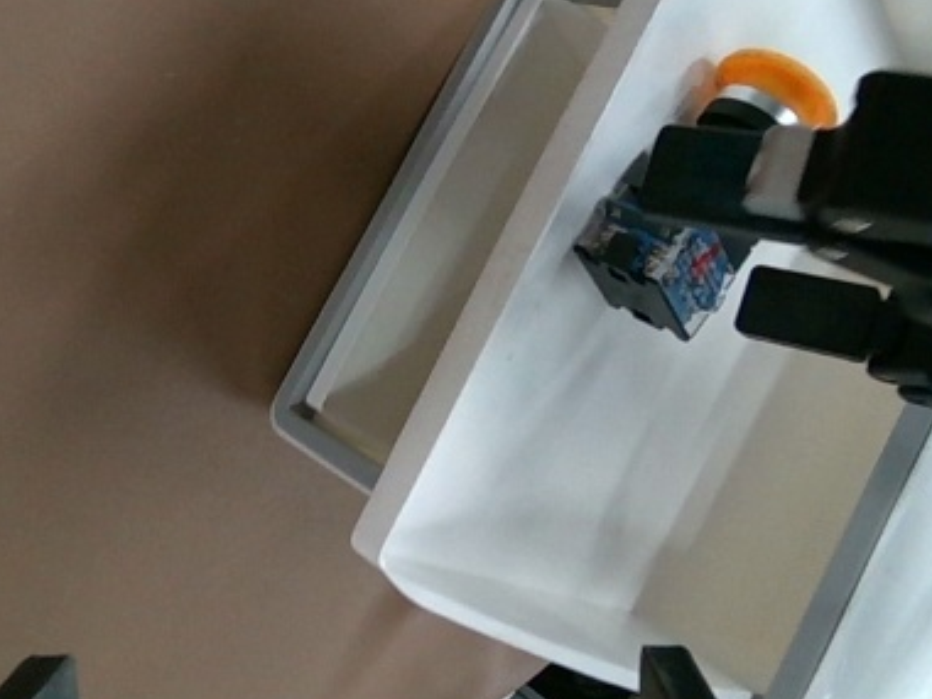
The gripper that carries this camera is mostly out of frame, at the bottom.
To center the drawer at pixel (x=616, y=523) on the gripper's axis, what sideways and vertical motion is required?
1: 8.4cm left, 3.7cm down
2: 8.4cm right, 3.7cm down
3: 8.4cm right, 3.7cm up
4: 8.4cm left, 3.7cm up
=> 2: 8.4cm right, 3.7cm down
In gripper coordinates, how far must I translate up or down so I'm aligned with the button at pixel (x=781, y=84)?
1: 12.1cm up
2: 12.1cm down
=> 1: 12.1cm up
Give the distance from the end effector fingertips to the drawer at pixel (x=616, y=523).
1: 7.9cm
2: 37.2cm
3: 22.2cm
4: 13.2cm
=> 3: 22.2cm
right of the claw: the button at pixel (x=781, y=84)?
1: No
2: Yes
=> 2: Yes
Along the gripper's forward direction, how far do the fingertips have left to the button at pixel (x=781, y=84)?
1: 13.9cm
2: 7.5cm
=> 1: 13.9cm
